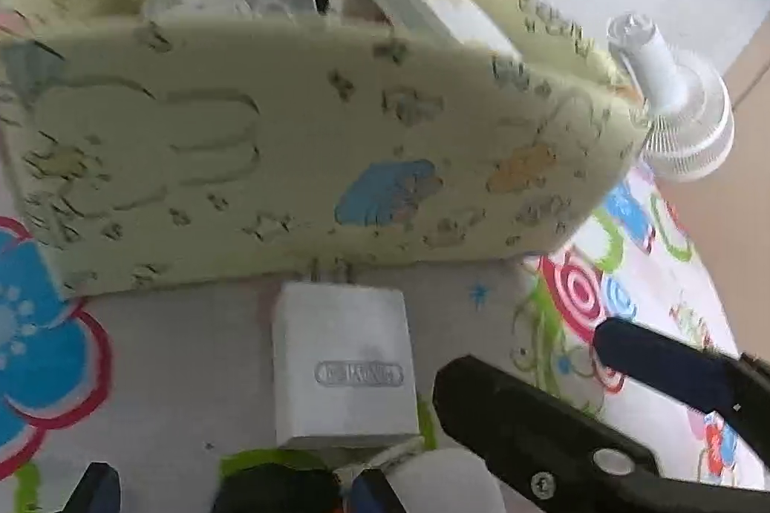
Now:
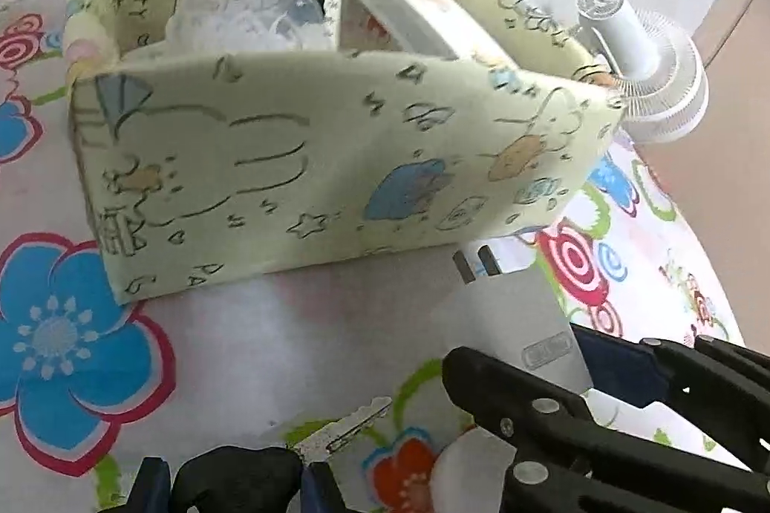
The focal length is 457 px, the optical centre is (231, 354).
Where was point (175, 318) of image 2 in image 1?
[119, 318]
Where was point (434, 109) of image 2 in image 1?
[420, 99]
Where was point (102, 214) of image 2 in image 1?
[27, 199]
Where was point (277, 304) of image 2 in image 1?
[236, 312]
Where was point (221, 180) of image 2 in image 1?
[155, 167]
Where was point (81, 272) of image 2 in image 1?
[29, 260]
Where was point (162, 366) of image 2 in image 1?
[98, 371]
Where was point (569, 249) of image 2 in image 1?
[575, 280]
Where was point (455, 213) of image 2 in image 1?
[446, 226]
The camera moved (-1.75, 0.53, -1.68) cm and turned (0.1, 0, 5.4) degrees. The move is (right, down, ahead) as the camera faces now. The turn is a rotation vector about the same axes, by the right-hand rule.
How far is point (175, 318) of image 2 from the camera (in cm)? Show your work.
Match in image 1: (119, 318)
Lens distortion: small
With the camera's turn undone = (119, 318) rotated by (-0.1, 0, -5.4) degrees = (116, 329)
Disparity in x = 116 − 175 = -59 px
Pixels from centre = 116 − 231 = -115 px
Depth = (focal length × move right − pixels from centre × move ahead) / disparity = (457 × (-1.75) − (-115) × (-1.68)) / (-59) = (-799.75 − 193.2) / (-59) = -992.95 / (-59) = 16.8 cm
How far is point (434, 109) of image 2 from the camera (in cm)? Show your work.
Match in image 1: (420, 99)
Lens distortion: too large to triangulate
Depth ≈ 9.6 cm
